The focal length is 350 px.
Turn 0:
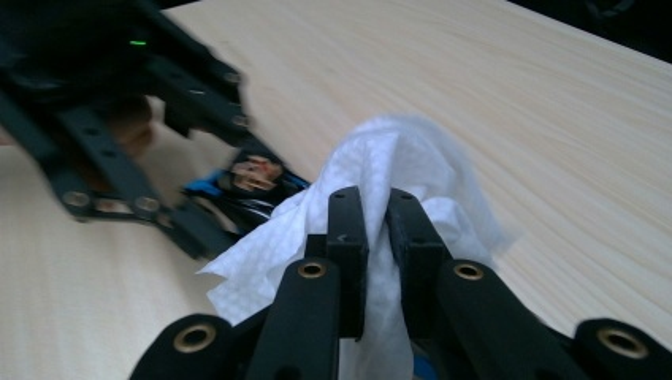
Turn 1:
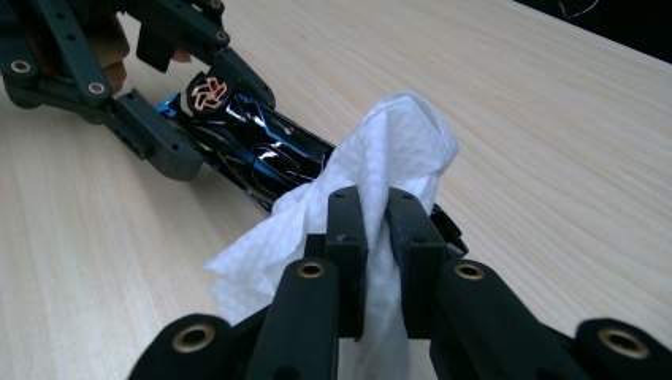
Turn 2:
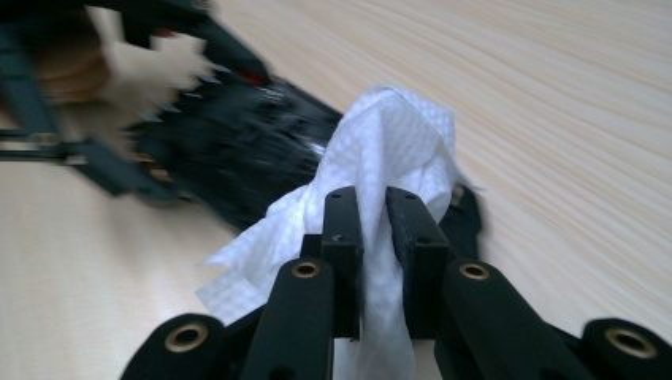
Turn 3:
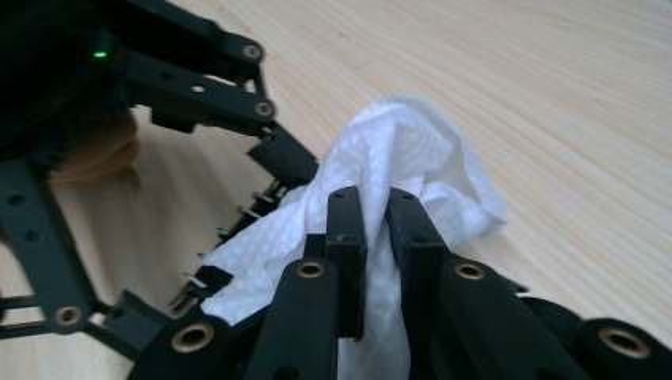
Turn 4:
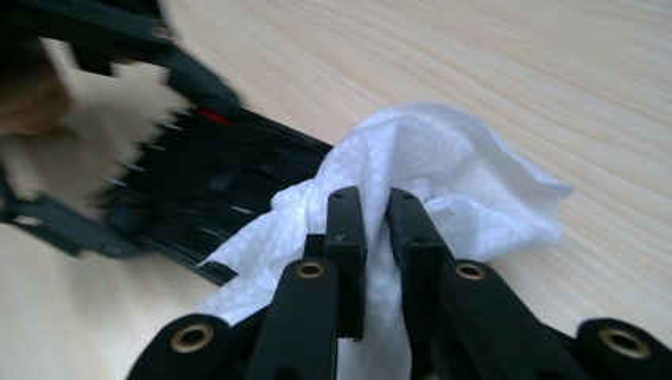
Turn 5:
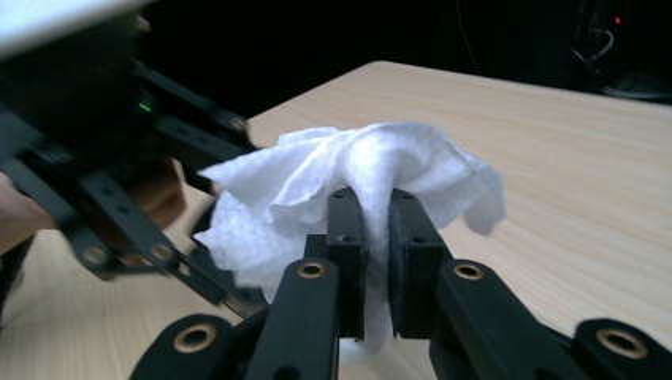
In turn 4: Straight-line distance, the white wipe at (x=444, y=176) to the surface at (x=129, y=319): 5 inches.
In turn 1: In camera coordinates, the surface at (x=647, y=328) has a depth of 6 inches.
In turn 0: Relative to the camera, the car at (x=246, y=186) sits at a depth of 6 inches.
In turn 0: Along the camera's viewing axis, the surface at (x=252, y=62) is 13 inches out.
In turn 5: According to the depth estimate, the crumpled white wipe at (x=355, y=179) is 4 inches from the camera.
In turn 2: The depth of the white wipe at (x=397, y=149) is 4 inches.
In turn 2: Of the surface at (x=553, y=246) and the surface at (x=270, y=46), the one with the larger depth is the surface at (x=270, y=46).
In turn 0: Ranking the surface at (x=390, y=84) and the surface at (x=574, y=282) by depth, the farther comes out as the surface at (x=390, y=84).
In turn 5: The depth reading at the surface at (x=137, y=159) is 6 inches.
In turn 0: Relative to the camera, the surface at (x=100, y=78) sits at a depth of 5 inches.
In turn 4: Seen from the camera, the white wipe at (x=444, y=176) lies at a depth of 4 inches.
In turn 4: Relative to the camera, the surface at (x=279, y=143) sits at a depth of 6 inches.
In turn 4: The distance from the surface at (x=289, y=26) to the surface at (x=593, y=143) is 8 inches.
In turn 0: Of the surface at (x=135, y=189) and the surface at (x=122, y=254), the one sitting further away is the surface at (x=122, y=254).
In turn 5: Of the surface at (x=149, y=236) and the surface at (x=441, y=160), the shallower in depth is the surface at (x=441, y=160).
